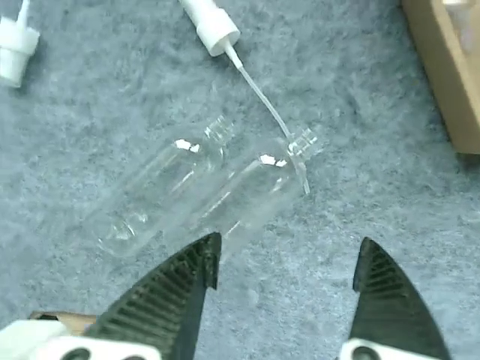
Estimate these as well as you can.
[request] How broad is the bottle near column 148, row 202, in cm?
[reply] roughly 4.4cm
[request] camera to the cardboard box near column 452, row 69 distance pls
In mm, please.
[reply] roughly 166mm
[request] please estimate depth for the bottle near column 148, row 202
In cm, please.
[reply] roughly 24.3cm
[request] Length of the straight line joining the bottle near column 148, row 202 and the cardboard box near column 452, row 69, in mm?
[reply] roughly 200mm
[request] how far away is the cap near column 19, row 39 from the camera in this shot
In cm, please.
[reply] roughly 22.6cm
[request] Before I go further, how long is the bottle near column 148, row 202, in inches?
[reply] roughly 5.2in
